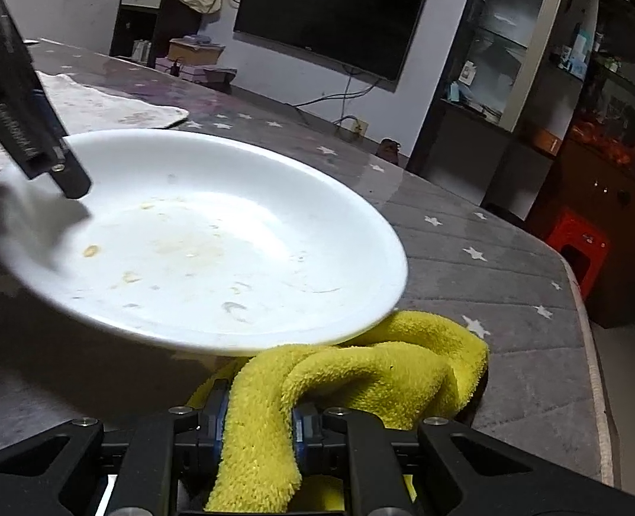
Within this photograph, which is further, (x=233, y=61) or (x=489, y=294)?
(x=233, y=61)

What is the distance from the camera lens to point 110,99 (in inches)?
19.13

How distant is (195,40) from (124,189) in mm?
2475

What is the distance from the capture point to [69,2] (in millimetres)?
1911

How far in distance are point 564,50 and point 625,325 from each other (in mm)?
1720

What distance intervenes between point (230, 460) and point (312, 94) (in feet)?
8.180

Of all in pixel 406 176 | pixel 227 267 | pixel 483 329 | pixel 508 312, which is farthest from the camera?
pixel 406 176

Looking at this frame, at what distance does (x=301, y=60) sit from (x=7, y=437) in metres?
2.509

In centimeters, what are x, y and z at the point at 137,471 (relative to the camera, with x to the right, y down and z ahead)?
(-2.9, 3.6, 6.3)

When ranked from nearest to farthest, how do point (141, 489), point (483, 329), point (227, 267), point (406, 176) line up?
point (141, 489) → point (227, 267) → point (483, 329) → point (406, 176)

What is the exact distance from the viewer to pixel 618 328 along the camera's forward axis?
2206 mm

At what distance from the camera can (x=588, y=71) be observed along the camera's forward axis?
66.91 inches

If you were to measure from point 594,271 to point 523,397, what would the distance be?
1.869 m

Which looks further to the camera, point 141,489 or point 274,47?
point 274,47

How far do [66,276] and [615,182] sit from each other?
2359 mm

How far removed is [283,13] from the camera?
2.225 m

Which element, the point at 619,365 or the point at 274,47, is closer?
the point at 619,365

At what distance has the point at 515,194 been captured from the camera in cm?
207.1

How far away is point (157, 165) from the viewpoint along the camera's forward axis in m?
0.284

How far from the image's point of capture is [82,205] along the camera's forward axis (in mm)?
241

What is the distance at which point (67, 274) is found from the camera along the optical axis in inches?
7.63

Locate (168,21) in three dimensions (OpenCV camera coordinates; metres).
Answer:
(-0.836, -1.426, 2.252)

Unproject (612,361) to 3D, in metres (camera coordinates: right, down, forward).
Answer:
(1.511, 0.489, 1.830)
